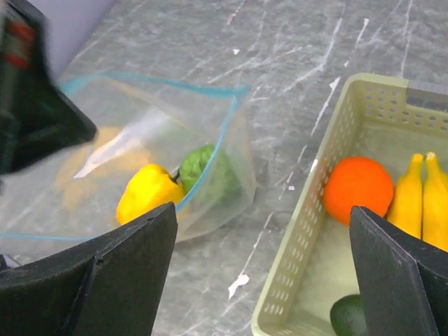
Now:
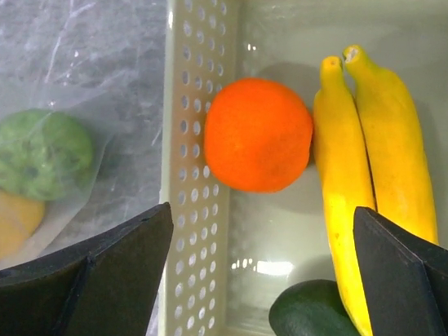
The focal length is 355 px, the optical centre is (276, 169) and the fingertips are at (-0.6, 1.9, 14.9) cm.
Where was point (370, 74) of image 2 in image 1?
[436, 171]
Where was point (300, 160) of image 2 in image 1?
[380, 211]
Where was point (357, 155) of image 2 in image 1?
[416, 217]
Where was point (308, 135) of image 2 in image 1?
[389, 199]
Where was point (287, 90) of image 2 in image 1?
[383, 170]
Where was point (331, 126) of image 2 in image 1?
[405, 196]
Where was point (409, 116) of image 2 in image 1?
out of view
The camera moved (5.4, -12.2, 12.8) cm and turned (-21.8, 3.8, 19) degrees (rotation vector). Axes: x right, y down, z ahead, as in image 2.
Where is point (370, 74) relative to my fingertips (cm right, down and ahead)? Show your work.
In image 1: (436, 171)
Lens distortion: small
With the camera's turn undone = (436, 171) rotated by (21.8, -3.8, -19) degrees = (391, -21)
Parallax in y = -21 - 74 = -95 px
Pixels from centre = -21 - 169 = -190 px
Depth = (focal length * move down - pixels from centre * move ahead) / parallax = (355 * (-12.2) - (-190) * 12.8) / (-95) = (-4331 - (-2432)) / (-95) = -1899 / (-95) = 20.0 cm
Right of the camera = (x - centre x) * depth / focal length = (370 - 276) * 20.0 / 355 = 5.3 cm
Down from the camera = (y - centre y) * depth / focal length = (74 - 169) * 20.0 / 355 = -5.4 cm
From the fingertips = (right, down, depth) - fingertips = (5.3, -5.4, 20.0) - (-0.6, 1.9, 14.9) = (5.9, -7.3, 5.1) cm
Between the fingers? no
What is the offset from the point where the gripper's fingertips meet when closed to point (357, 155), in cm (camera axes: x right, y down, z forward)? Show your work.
In image 1: (416, 217)
Lens distortion: small
With the camera's turn undone = (416, 217) rotated by (21.8, -3.8, -19) degrees = (381, 36)
Parallax in y = 36 - 155 = -119 px
Pixels from centre = 36 - 169 = -133 px
Depth = (focal length * move down - pixels from centre * move ahead) / parallax = (355 * (-12.2) - (-133) * 12.8) / (-119) = (-4331 - (-1702.4)) / (-119) = -2628.6 / (-119) = 22.1 cm
Right of the camera = (x - centre x) * depth / focal length = (357 - 276) * 22.1 / 355 = 5.0 cm
Down from the camera = (y - centre y) * depth / focal length = (155 - 169) * 22.1 / 355 = -0.9 cm
From the fingertips = (right, down, depth) - fingertips = (5.0, -0.9, 22.1) - (-0.6, 1.9, 14.9) = (5.6, -2.8, 7.2) cm
Between the fingers? no
